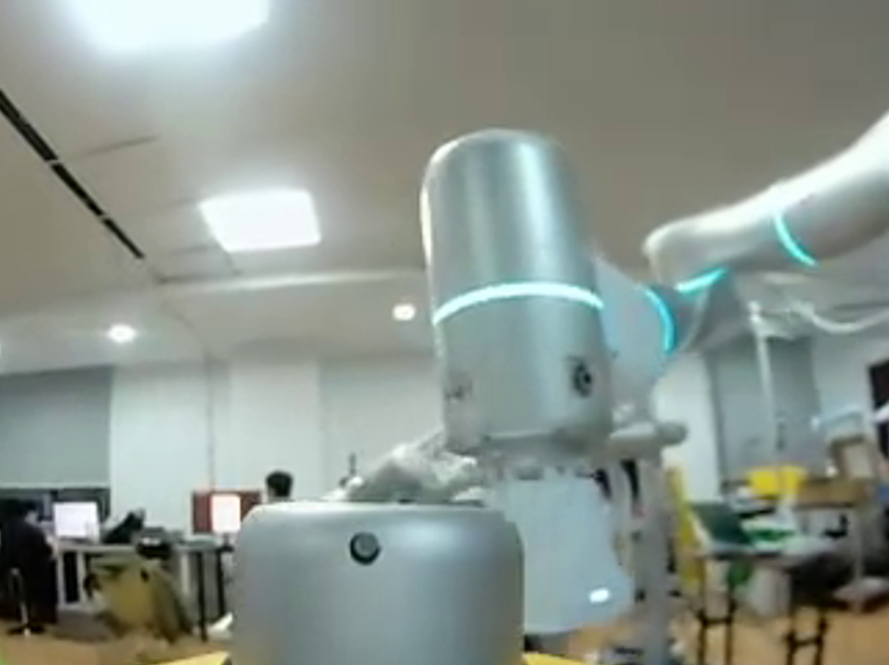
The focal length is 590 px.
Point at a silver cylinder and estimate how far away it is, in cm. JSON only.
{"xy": [512, 263], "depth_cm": 29.6}
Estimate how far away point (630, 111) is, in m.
2.235
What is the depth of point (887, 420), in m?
3.575
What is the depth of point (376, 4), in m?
1.657
